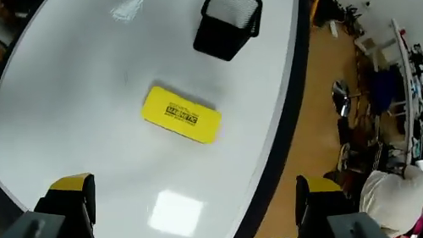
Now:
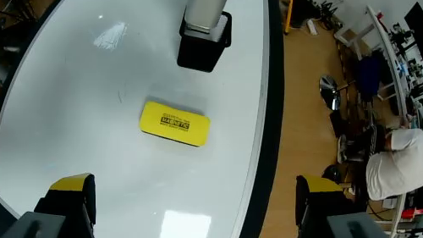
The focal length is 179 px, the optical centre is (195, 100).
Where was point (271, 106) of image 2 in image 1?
[288, 108]
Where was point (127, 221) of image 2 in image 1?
[119, 209]
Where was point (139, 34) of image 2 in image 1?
[155, 9]
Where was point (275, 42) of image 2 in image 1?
[301, 40]
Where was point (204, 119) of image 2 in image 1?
[214, 115]
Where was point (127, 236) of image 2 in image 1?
[117, 224]
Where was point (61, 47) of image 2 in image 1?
[69, 16]
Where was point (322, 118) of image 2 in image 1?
[330, 122]
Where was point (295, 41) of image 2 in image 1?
[315, 40]
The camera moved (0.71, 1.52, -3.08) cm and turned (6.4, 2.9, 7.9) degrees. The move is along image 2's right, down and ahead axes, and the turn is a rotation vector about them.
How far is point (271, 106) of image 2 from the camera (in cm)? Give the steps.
In image 1: (288, 108)
Lens distortion: too large to triangulate
Depth: about 35.3 cm
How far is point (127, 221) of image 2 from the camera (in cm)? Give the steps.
In image 1: (119, 209)
Lens distortion: too large to triangulate
Depth: about 23.7 cm
